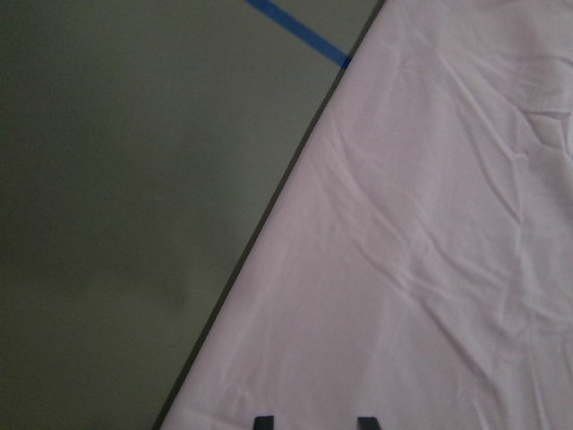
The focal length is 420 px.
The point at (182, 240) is 0 inches above the work surface.
